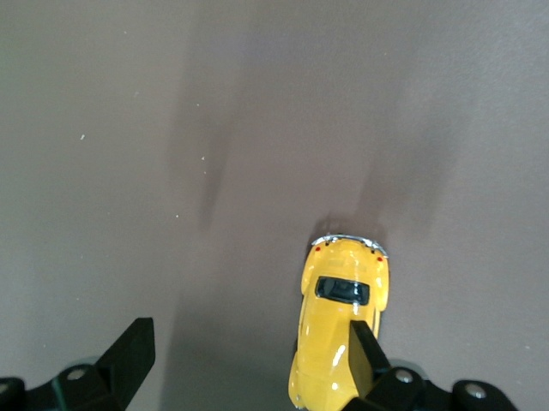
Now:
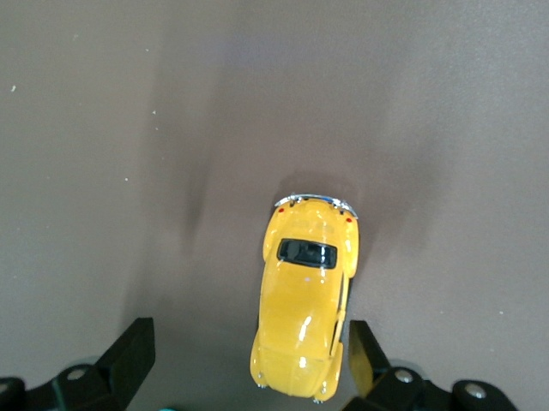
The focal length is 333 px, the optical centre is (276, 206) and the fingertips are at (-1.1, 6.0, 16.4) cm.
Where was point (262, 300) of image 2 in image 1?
[300, 330]
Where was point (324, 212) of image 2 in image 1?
[357, 252]
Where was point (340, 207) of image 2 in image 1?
[372, 247]
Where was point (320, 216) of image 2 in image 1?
[353, 255]
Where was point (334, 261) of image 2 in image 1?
[367, 298]
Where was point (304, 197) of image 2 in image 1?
[338, 237]
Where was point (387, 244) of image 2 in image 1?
[414, 279]
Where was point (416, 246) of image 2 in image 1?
[442, 281]
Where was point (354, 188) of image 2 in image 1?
[384, 228]
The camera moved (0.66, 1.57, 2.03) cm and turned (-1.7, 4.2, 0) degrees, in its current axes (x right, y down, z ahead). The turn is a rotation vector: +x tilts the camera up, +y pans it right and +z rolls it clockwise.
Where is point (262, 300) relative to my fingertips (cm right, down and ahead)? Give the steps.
In image 1: (300, 330)
Lens distortion: small
Without the rotation = (300, 330) rotated by (1.7, -4.2, 0) degrees = (275, 319)
Disparity in y = 319 - 300 = 19 px
Pixels from centre = 319 - 206 = 113 px
Depth = (focal length · move down - pixels from centre · move ahead) / disparity = (333 · 1.57 - 113 · 2.03) / 19 = (522.81 - 229.39) / 19 = 293.42 / 19 = 15.4 cm
Right of the camera = (x - centre x) · depth / focal length = (262 - 276) · 15.4 / 333 = -0.6 cm
Down from the camera = (y - centre y) · depth / focal length = (300 - 206) · 15.4 / 333 = 4.3 cm
From the fingertips = (right, down, depth) - fingertips = (-0.6, 4.3, 15.4) - (-1.1, 6.0, 16.4) = (0.5, -1.7, -1.0) cm
Between the fingers? maybe
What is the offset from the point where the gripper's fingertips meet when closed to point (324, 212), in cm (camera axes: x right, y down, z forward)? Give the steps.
In image 1: (357, 252)
Lens distortion: small
Without the rotation = (357, 252) rotated by (1.7, -4.2, 0) degrees = (331, 241)
Disparity in y = 241 - 212 = 29 px
Pixels from centre = 241 - 206 = 35 px
Depth = (focal length · move down - pixels from centre · move ahead) / disparity = (333 · 1.57 - 35 · 2.03) / 29 = (522.81 - 71.05) / 29 = 451.76 / 29 = 15.6 cm
Right of the camera = (x - centre x) · depth / focal length = (324 - 276) · 15.6 / 333 = 2.2 cm
Down from the camera = (y - centre y) · depth / focal length = (212 - 206) · 15.6 / 333 = 0.3 cm
From the fingertips = (right, down, depth) - fingertips = (2.2, 0.3, 15.6) - (-1.1, 6.0, 16.4) = (3.3, -5.7, -0.8) cm
Between the fingers? no
